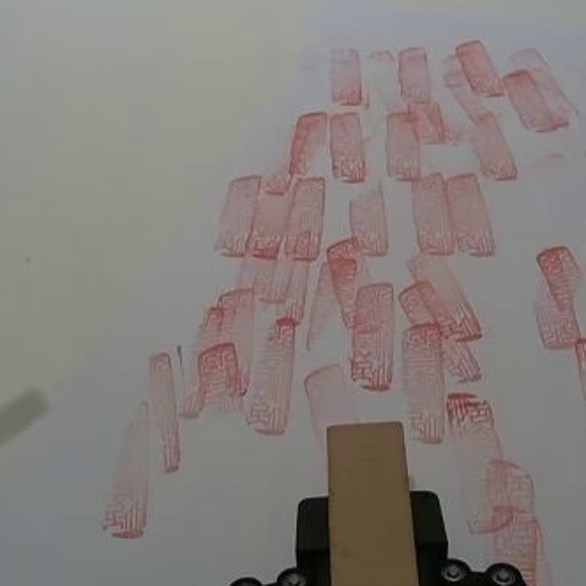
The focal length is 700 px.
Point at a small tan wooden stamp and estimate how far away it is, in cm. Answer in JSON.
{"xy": [369, 503], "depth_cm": 15.7}
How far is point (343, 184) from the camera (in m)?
0.24
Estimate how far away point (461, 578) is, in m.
0.15
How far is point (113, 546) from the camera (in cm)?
19.1
